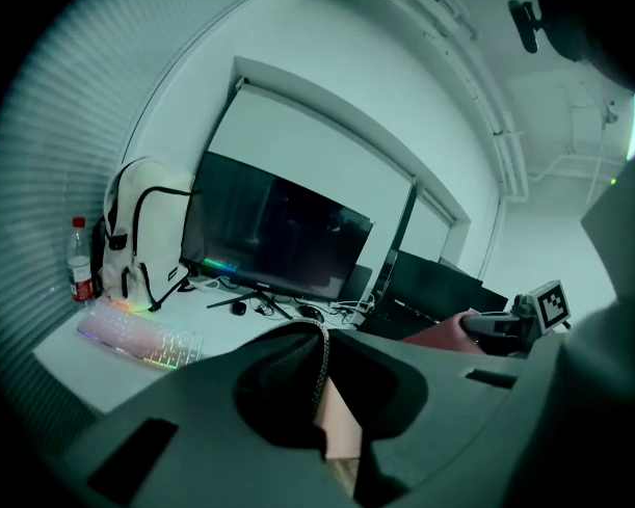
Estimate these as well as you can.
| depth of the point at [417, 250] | 1.29 metres |
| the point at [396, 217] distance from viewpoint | 1.05 metres |
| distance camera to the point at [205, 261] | 0.46 metres |
